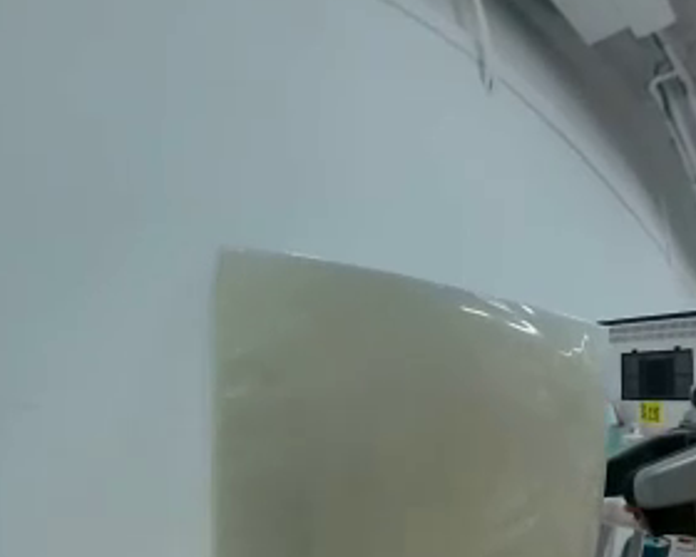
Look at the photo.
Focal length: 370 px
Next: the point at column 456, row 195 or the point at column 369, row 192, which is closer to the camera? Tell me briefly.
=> The point at column 369, row 192, it seems.
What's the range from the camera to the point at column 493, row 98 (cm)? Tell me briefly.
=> That's 135.0 centimetres.
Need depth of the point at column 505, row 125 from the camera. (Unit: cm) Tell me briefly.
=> I'd say 134.4 centimetres.
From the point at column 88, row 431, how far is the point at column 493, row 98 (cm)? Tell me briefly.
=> ~154.9 centimetres
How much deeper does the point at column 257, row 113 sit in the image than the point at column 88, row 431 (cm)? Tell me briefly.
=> Just about 32.2 centimetres.
